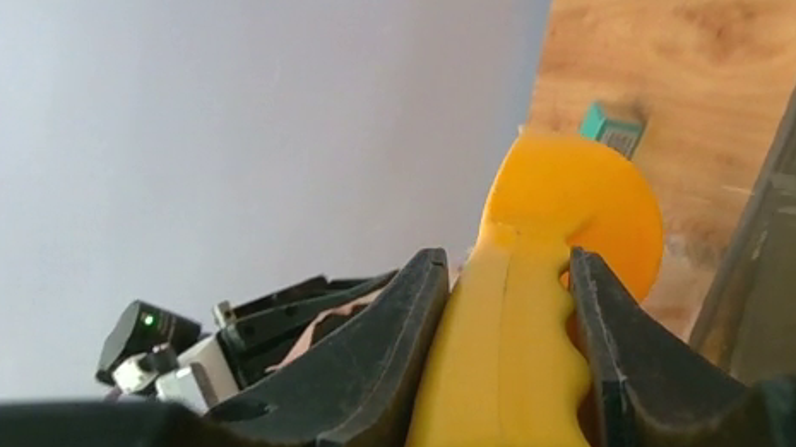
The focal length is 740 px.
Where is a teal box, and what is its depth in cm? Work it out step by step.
Pixel: (615, 124)
Opposite edges: (588, 112), (640, 138)
Span in pixels = √((640 − 588)² + (138 − 112)²) = 58 px
Actual span ≈ 6.0 cm
Distance from the camera = focal length × actual span ÷ span in pixels = 740 × 6.0 ÷ 58 = 76.6 cm
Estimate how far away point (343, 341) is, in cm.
9.4
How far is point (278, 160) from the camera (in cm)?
101.1
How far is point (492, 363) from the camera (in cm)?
9.5
